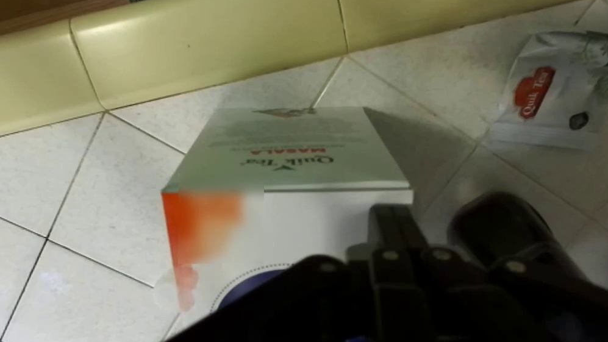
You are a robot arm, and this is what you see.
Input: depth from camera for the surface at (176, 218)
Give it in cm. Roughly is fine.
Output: about 17 centimeters
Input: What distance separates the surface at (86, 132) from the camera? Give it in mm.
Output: about 288 millimeters
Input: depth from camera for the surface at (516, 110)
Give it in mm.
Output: about 288 millimeters
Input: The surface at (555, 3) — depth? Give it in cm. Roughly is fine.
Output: about 27 centimeters
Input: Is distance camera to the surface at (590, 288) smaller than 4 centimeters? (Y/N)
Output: N
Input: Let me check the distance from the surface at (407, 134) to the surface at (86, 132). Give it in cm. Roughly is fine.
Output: about 21 centimeters
